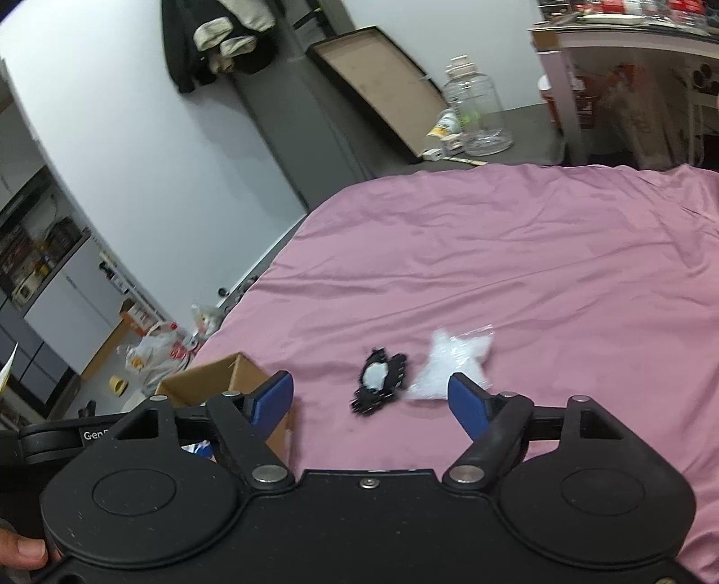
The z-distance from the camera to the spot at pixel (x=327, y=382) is 35.8 cm.
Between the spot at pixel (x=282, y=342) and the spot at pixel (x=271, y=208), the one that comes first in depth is the spot at pixel (x=282, y=342).
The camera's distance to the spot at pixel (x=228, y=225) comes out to 145.2 cm.
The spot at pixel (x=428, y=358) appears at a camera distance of 31.7 cm.
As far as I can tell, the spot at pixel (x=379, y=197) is 61.3 cm from the camera.
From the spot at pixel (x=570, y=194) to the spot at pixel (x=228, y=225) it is 143.7 cm.
